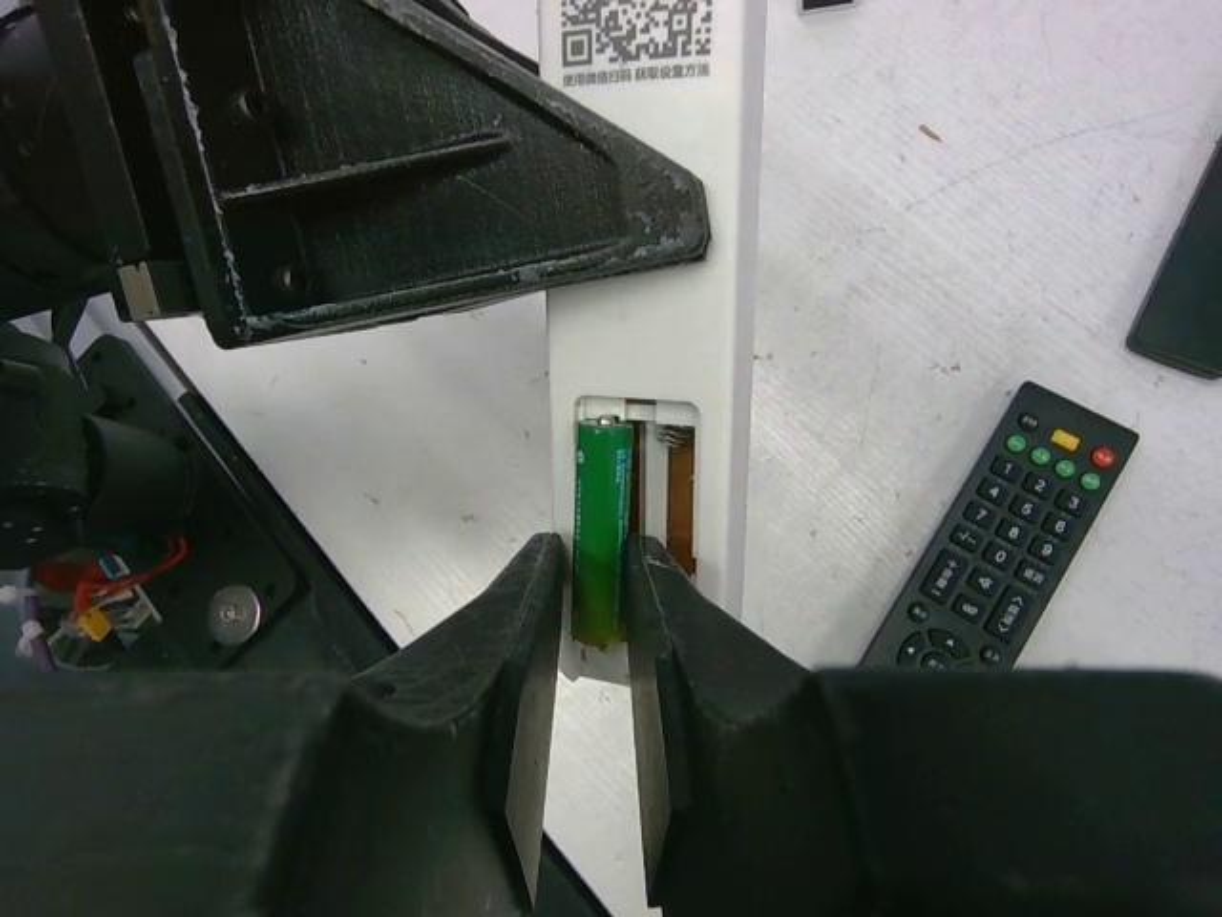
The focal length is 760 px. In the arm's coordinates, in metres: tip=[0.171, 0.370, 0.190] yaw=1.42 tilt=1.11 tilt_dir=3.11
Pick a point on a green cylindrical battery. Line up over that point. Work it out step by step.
Green cylindrical battery: pixel (604, 440)
Spot straight below the gripper: (592, 550)
Error right in the picture ≈ 0.007 m
Error up in the picture ≈ 0.017 m
Picture right, in the arm's axes = (cos(yaw), sin(yaw)) = (cos(1.42), sin(1.42)) = (0.150, 0.989)
Picture up, in the arm's axes = (-sin(yaw), cos(yaw)) = (-0.989, 0.150)
Move = error right × picture right + error up × picture up = 0.007 × (0.150, 0.989) + 0.017 × (-0.989, 0.150) = (-0.016, 0.009) m
New position = tip + move = (0.171, 0.370) + (-0.016, 0.009) = (0.155, 0.379) m
Distance to move = √((-0.016)² + 0.009²) = 0.018 m
Lined up already (within 0.02 m)? 0.018 < 0.02, so yes
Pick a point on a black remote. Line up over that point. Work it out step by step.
Black remote: pixel (982, 583)
Spot straight below the gripper: (592, 550)
Error right in the picture ≈ 0.109 m
Error up in the picture ≈ 0.001 m
Picture right, in the arm's axes = (cos(yaw), sin(yaw)) = (cos(1.42), sin(1.42)) = (0.150, 0.989)
Picture up, in the arm's axes = (-sin(yaw), cos(yaw)) = (-0.989, 0.150)
Move = error right × picture right + error up × picture up = 0.109 × (0.150, 0.989) + 0.001 × (-0.989, 0.150) = (0.015, 0.108) m
New position = tip + move = (0.171, 0.370) + (0.015, 0.108) = (0.186, 0.478) m
Distance to move = √(0.015² + 0.108²) = 0.109 m
Lined up already (within 0.02 m)? 0.109 ≥ 0.02, so no
